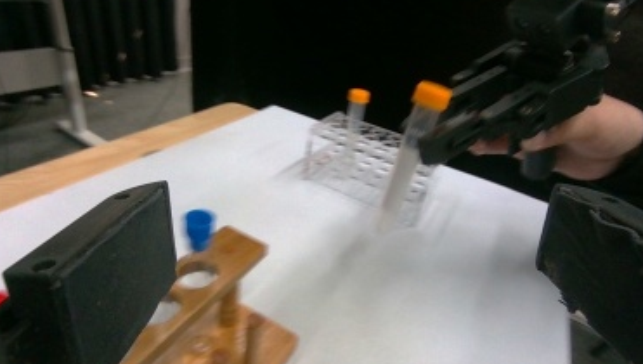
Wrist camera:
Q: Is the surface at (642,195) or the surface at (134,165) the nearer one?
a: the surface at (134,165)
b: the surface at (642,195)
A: b
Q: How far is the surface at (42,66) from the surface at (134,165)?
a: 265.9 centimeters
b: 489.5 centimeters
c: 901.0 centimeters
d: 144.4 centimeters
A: d
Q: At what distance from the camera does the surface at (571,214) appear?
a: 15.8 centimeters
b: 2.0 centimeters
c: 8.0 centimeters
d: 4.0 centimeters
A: c
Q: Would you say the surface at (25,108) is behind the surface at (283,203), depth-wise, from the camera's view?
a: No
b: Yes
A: b
